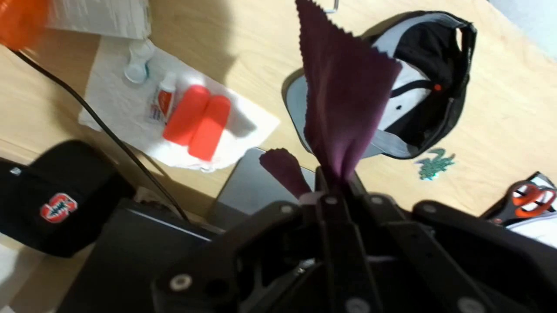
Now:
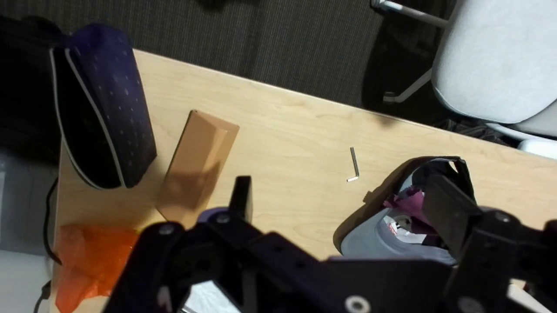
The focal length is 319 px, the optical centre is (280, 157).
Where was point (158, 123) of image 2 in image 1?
out of view
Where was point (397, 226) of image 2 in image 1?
hidden
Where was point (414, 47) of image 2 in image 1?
out of view
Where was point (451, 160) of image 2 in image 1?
[459, 24]
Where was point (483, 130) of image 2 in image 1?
hidden
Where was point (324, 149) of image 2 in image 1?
out of view
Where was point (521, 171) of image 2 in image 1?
[536, 85]
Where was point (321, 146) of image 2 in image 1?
out of view
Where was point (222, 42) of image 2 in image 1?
out of view
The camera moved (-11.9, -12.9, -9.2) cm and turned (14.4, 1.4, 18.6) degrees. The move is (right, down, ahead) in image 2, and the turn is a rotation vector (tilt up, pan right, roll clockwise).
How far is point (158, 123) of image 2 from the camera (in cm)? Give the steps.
In image 1: out of view, so can't triangulate
Depth by eye ≈ 45.5 cm
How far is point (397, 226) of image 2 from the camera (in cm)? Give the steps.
In image 1: hidden, so can't triangulate
Depth by eye ≈ 59.2 cm
